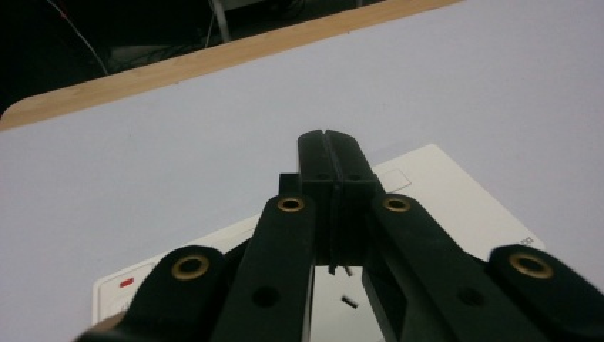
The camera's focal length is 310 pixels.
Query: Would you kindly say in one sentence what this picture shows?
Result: The picture shows a black gripper above a white, slotted panel on a pale table with a wooden edge.
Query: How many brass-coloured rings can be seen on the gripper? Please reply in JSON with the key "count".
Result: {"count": 4}
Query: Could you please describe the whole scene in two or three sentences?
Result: A black gripper reaches over a pale tabletop with its jaws together. Beneath it lies a flat white panel with dark slots and a small red mark near its left end. The table has a wooden edge, and the area beyond it is dark with some cables visible.
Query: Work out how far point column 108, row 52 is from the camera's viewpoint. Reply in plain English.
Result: 170.0 centimeters.
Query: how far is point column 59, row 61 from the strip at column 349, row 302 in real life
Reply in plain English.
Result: ~153.0 centimeters
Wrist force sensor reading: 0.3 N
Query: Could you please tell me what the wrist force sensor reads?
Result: It reads 0.3 N.
